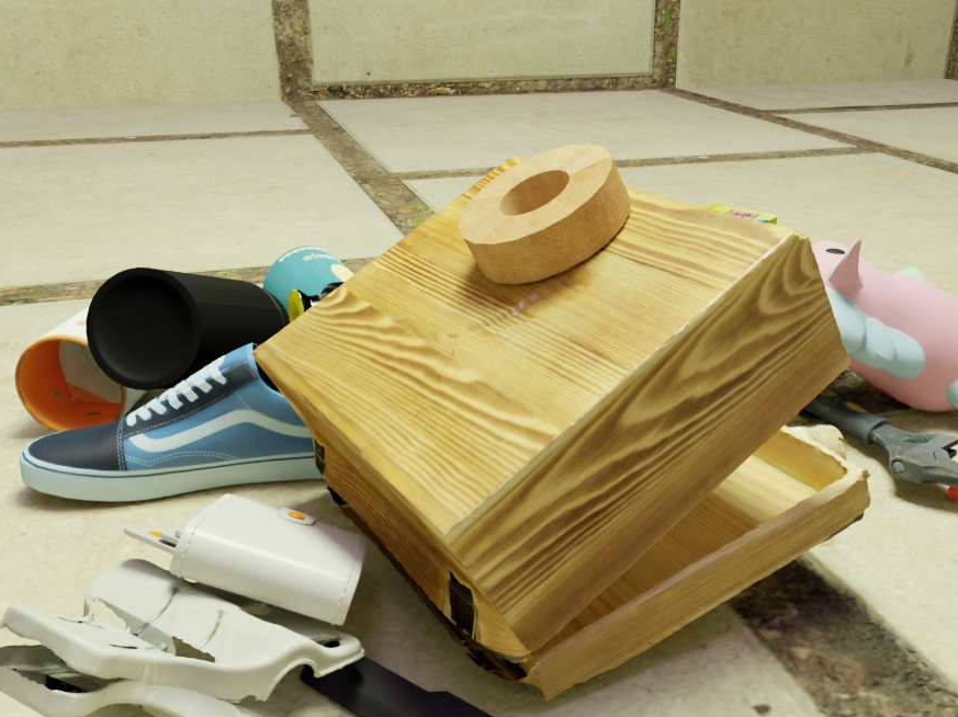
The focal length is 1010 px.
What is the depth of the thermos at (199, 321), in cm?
79.8
